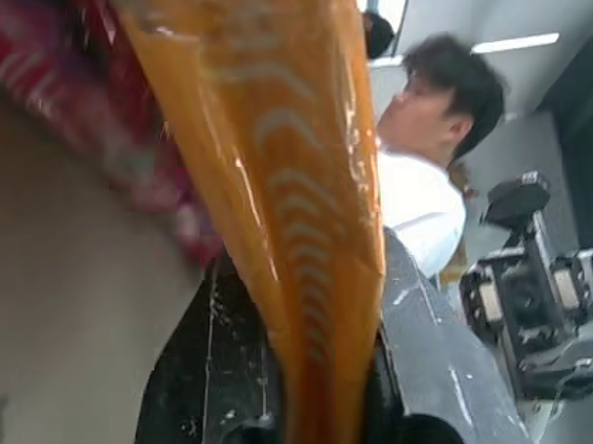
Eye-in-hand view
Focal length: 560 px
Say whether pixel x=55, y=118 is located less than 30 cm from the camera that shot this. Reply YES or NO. YES
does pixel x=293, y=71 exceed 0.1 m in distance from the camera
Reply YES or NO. NO
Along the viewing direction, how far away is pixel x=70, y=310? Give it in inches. 5.1 in
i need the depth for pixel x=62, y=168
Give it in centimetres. 13.5 cm
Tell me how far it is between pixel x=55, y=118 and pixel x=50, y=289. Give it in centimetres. 4.0 cm
